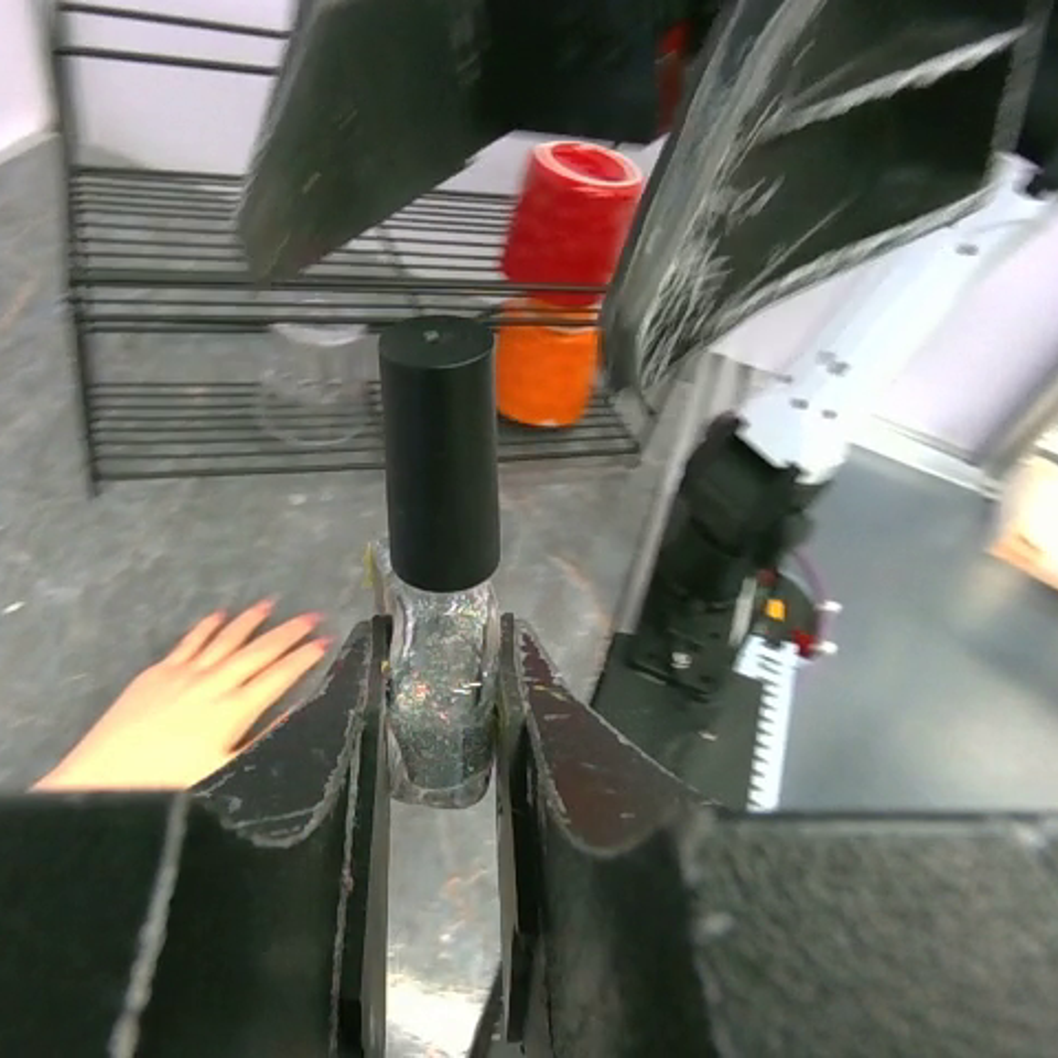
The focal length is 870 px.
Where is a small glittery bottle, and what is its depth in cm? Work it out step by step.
Location: (444, 739)
Edges: (436, 318), (436, 805)
Apparent span = 805 − 318 = 487 px
True span ≈ 6.9 cm
Depth = focal length × true span ÷ apparent span = 870 × 6.9 ÷ 487 = 12.3 cm
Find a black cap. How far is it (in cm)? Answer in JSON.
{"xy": [441, 452], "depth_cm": 10.8}
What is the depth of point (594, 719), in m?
0.111
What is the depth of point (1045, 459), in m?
0.810
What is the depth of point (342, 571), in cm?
59.9
